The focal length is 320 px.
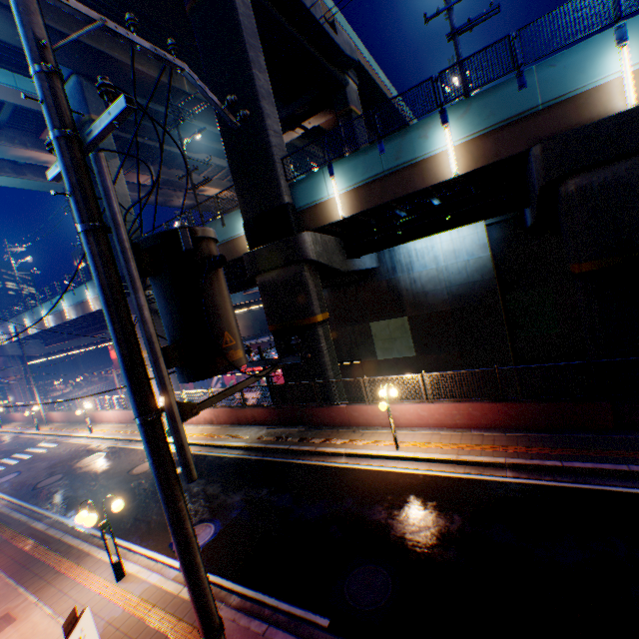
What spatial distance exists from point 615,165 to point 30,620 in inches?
801

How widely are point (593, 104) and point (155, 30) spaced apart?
85.3 feet

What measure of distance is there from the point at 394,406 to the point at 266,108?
15.3 meters

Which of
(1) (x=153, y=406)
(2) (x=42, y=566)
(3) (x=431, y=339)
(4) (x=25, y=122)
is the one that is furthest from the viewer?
(4) (x=25, y=122)

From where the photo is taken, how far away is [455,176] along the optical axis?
491 inches

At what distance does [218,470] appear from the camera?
13805 mm

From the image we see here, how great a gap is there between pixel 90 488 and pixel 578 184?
23.3 meters

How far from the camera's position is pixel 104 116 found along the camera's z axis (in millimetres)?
2717

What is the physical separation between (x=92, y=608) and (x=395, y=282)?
21538mm

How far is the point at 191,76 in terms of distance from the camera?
439 cm

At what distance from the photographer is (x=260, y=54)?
16.0 meters

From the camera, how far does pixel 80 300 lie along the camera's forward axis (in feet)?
95.3

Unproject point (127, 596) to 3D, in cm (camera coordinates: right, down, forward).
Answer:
(-479, 690, 796)

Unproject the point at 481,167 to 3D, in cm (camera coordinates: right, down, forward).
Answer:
(611, -573, 1203)

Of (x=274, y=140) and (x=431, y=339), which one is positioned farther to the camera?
(x=431, y=339)

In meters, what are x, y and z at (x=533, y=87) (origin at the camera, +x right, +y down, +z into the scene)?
(7.26, -7.87, 10.83)

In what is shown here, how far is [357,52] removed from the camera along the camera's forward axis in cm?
2923

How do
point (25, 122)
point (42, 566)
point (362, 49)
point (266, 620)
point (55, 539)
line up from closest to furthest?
point (266, 620) < point (42, 566) < point (55, 539) < point (25, 122) < point (362, 49)

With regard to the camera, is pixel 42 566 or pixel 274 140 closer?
pixel 42 566

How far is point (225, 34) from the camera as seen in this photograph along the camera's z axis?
15.6m

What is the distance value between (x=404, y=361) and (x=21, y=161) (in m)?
36.1

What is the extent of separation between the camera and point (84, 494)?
48.1ft

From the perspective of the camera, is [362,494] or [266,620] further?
[362,494]
